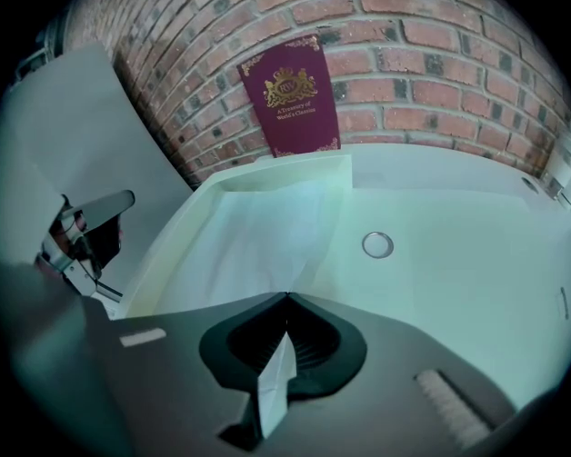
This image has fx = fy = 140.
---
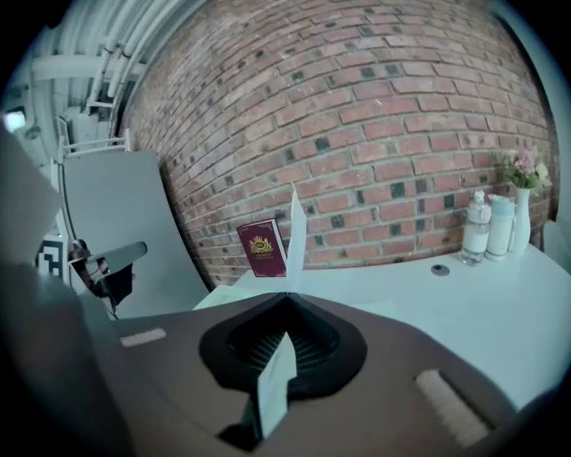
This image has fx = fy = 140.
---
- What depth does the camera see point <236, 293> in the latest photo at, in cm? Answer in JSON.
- {"value_cm": 39.0}
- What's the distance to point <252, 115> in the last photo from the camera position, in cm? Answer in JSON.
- {"value_cm": 36.9}
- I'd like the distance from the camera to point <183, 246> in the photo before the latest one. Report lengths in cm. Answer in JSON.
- {"value_cm": 18.0}
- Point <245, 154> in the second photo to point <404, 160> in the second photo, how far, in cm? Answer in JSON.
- {"value_cm": 48.9}
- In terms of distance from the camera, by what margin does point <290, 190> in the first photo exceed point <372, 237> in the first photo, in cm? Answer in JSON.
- {"value_cm": 6.9}
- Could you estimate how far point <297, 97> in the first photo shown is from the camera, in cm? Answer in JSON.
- {"value_cm": 18.4}
